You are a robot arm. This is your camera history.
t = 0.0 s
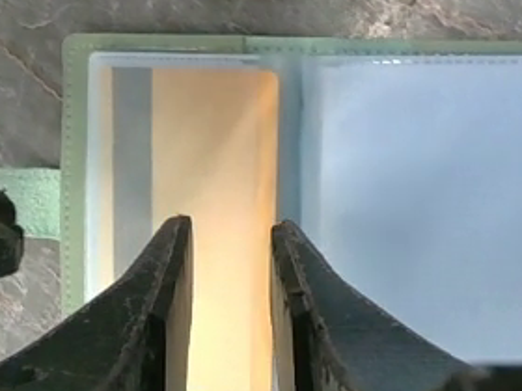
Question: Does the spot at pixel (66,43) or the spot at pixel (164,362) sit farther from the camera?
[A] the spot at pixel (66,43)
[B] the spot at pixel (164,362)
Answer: [A] the spot at pixel (66,43)

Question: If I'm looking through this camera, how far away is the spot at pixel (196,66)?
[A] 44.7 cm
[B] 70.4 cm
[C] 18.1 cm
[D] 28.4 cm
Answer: [C] 18.1 cm

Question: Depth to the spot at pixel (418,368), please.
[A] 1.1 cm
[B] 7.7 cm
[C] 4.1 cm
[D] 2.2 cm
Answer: [B] 7.7 cm

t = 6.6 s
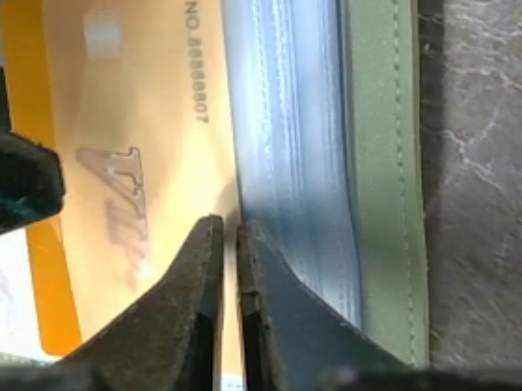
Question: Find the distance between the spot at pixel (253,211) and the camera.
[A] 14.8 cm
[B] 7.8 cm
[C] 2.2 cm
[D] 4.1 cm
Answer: [A] 14.8 cm

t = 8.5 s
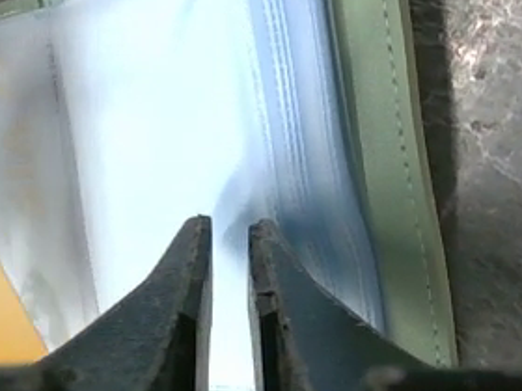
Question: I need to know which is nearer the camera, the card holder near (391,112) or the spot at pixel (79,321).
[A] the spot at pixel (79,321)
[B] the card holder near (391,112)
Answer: [B] the card holder near (391,112)

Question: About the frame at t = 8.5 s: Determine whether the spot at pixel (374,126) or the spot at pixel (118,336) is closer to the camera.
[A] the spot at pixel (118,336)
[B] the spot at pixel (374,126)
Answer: [A] the spot at pixel (118,336)

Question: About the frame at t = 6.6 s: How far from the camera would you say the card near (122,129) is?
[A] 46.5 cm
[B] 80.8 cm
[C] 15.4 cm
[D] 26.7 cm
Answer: [C] 15.4 cm

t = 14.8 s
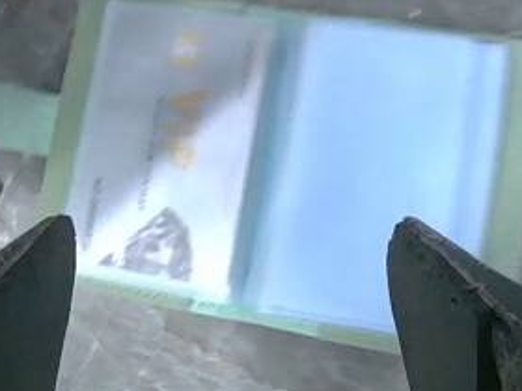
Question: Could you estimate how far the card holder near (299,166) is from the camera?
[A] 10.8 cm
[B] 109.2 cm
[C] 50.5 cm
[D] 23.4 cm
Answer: [D] 23.4 cm

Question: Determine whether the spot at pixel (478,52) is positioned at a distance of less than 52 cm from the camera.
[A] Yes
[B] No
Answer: [A] Yes

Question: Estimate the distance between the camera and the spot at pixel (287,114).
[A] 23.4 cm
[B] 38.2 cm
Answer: [A] 23.4 cm

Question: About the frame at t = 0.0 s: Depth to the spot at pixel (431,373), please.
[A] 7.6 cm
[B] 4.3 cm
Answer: [A] 7.6 cm

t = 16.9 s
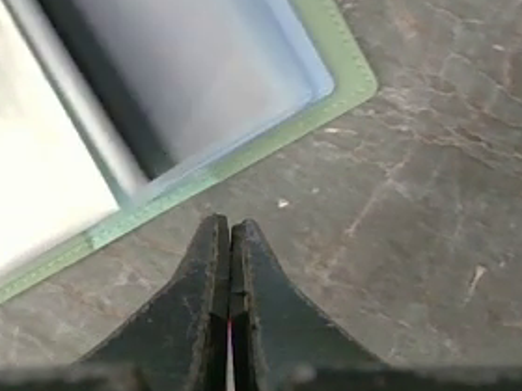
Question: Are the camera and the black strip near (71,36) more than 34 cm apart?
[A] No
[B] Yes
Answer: [A] No

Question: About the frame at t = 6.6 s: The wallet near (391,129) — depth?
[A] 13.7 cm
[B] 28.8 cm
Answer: [A] 13.7 cm

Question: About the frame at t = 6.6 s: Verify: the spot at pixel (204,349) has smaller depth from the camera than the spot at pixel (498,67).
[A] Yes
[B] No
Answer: [A] Yes

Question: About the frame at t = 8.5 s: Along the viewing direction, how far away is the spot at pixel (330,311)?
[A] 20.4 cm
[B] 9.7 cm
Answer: [B] 9.7 cm

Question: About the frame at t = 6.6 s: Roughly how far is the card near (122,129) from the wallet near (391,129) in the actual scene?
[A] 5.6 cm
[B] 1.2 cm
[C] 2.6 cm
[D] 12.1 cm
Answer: [A] 5.6 cm

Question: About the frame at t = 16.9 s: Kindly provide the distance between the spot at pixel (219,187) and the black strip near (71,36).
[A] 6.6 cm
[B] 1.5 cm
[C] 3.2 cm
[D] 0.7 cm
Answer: [A] 6.6 cm

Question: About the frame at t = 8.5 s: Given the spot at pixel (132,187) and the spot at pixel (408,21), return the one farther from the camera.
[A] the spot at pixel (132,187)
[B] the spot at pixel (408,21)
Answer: [A] the spot at pixel (132,187)

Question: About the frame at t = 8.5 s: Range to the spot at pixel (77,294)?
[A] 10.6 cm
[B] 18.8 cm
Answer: [B] 18.8 cm

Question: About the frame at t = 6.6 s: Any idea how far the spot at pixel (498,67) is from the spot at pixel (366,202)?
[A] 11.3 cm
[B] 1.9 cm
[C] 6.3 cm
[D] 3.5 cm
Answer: [D] 3.5 cm

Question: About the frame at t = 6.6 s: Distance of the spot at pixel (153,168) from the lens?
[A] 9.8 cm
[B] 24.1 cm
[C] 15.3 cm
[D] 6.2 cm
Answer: [C] 15.3 cm

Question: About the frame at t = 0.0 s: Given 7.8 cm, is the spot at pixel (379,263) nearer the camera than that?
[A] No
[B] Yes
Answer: [A] No

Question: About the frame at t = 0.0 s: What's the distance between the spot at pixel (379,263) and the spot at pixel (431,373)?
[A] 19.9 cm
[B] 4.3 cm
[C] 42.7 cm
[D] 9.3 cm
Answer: [D] 9.3 cm

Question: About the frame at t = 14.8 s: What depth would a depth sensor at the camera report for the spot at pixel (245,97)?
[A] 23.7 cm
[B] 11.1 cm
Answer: [A] 23.7 cm

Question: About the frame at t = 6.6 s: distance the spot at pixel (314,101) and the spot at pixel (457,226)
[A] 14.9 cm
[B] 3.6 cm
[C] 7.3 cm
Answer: [B] 3.6 cm

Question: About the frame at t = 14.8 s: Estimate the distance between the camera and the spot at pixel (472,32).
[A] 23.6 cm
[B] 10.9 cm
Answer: [A] 23.6 cm

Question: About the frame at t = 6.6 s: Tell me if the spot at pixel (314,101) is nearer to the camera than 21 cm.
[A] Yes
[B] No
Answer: [A] Yes

